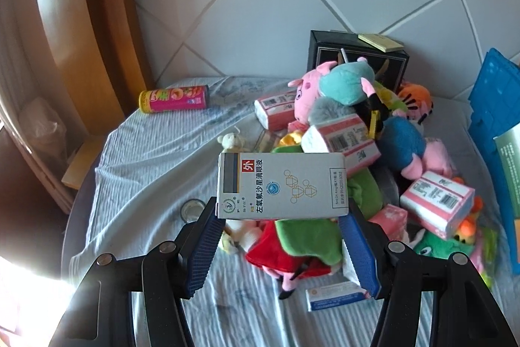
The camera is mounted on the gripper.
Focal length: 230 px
> Measure the width of the white eye-drop box @ (259, 185) from the image. (Unit: centimeters) Just the number.
3.0
> Find the distance between the yellow notepad and the camera. (Unit: centimeters) Just the number.
56.8
> how big is the white eye-drop box @ (259, 185) lengthwise
(Unit: centimeters) Just the number.
5.9
> Now determine: the white eye-drop box @ (259, 185) or the pink can, which is farther from the camera?
pink can
> How far from the white eye-drop box @ (259, 185) is the yellow notepad @ (379, 41)? (Unit: centimeters) Just the number.
62.3
